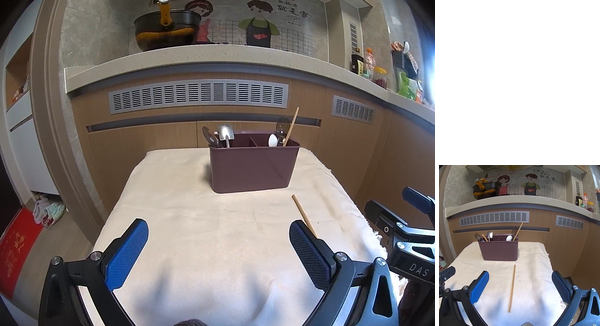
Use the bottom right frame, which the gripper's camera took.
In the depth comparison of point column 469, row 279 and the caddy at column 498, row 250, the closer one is point column 469, row 279.
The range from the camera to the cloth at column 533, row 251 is 42 cm.
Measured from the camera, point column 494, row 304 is 16 cm away.
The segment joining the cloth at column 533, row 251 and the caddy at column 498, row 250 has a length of 19 cm.
